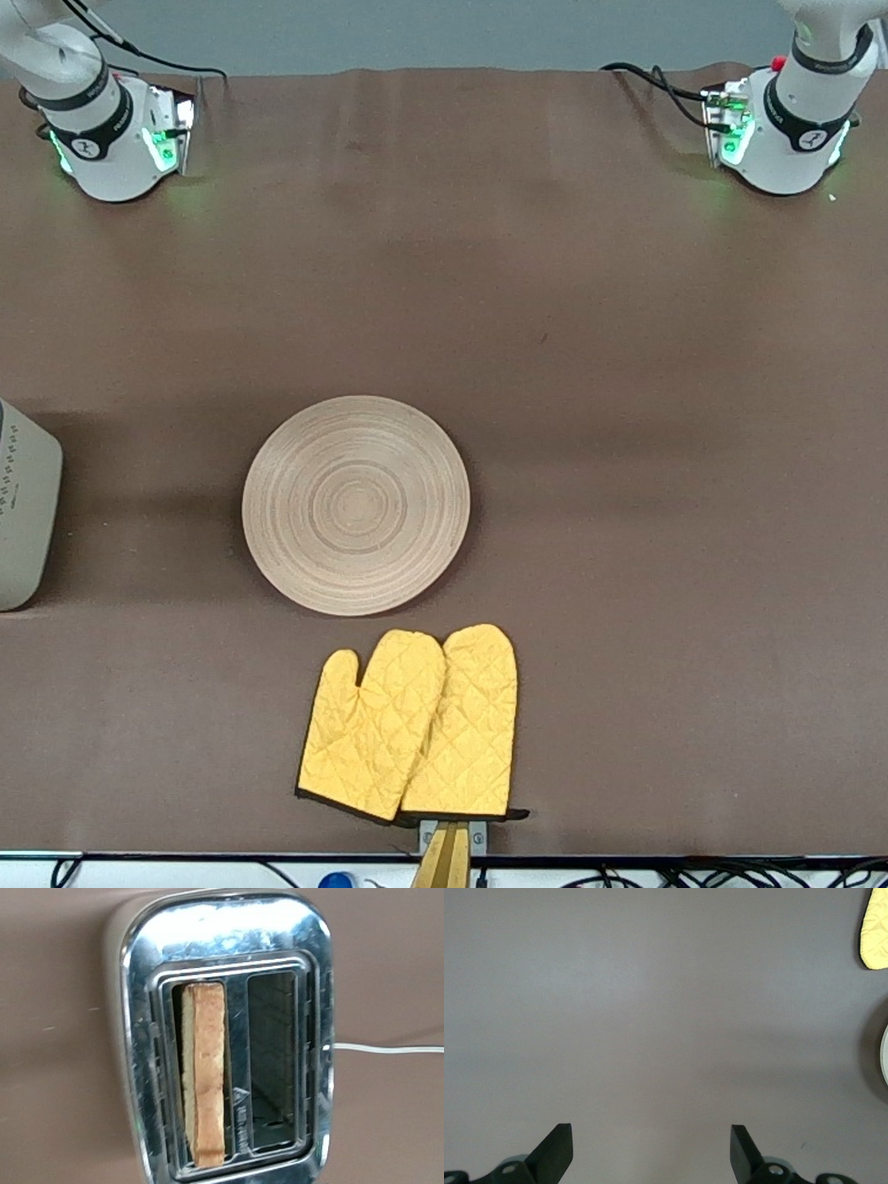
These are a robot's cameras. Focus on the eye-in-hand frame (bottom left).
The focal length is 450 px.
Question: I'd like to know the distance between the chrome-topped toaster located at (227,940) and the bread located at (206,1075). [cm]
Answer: 8.7

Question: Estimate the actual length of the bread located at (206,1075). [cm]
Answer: 12.6

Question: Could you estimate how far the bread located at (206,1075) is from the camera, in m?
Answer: 0.284

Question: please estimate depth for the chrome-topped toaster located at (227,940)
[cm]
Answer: 29.0

